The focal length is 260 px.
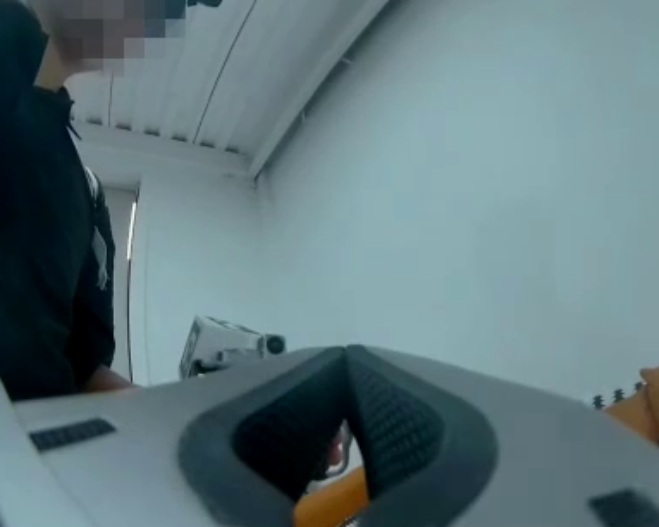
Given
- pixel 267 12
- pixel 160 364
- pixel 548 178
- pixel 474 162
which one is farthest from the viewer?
pixel 160 364

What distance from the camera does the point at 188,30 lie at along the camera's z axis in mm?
988

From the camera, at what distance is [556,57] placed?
0.512 m

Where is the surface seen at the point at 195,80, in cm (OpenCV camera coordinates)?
(-88.1, -113.5, 130.0)

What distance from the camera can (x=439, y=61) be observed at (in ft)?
2.827

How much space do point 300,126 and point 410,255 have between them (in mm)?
1298

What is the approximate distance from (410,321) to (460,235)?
0.388m

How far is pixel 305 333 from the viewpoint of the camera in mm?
1531

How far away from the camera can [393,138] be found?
42.47 inches

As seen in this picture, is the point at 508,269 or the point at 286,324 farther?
the point at 286,324

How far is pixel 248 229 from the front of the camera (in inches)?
77.40

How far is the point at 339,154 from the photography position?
1362mm

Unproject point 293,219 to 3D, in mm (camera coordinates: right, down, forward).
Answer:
(-241, -287, 1692)

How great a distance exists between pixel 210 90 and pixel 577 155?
1956mm

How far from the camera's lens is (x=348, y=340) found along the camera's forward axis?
1265mm

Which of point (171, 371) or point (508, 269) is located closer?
point (508, 269)

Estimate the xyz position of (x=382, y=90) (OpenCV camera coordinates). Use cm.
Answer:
(27.2, -87.3, 112.0)

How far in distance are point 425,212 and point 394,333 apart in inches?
19.97

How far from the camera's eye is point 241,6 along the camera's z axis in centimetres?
94.0

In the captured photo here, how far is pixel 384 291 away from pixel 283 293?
0.827 metres

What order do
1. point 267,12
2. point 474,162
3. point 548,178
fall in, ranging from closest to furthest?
point 548,178 < point 474,162 < point 267,12

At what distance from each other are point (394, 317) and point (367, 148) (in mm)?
814
